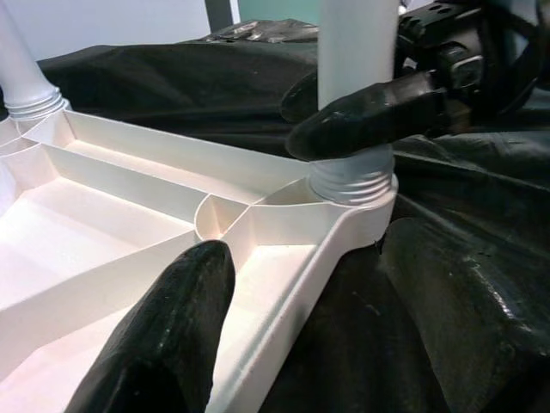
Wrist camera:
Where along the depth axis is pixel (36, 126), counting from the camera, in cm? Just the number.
29.8
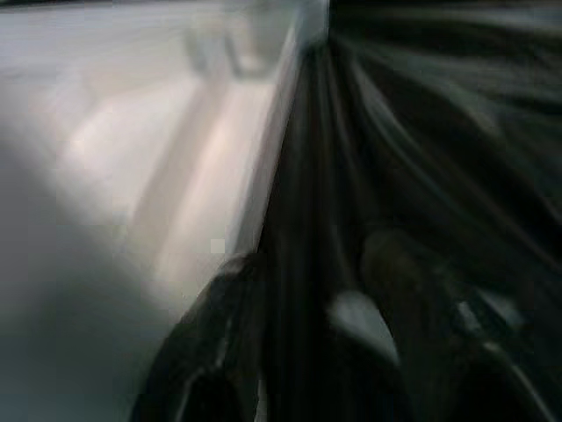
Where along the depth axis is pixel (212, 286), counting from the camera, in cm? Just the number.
7.4
